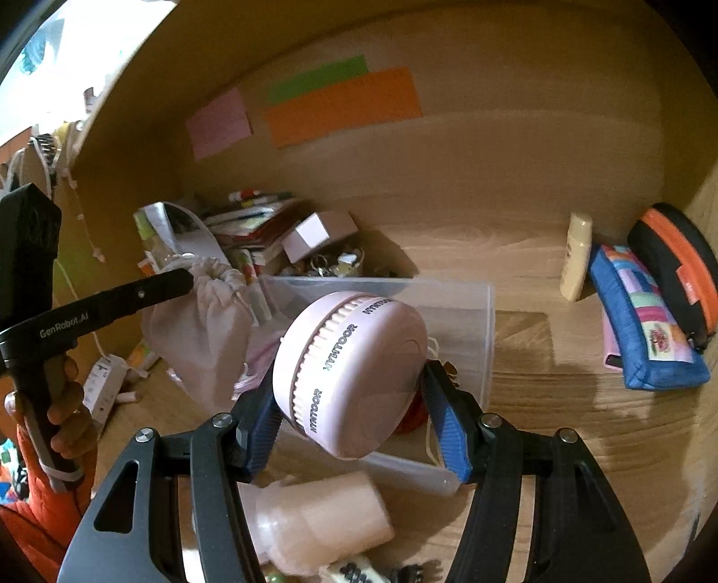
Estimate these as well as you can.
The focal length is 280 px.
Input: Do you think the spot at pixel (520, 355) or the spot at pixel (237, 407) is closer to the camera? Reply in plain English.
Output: the spot at pixel (237, 407)
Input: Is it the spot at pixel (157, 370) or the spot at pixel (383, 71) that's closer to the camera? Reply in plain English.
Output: The nearer one is the spot at pixel (383, 71).
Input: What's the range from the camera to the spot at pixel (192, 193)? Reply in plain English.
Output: About 44.4 centimetres.
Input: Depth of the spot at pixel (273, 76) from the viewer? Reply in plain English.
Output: 26.8 centimetres, roughly.
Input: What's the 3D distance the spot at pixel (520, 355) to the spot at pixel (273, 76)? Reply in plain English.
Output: Roughly 44.1 centimetres.
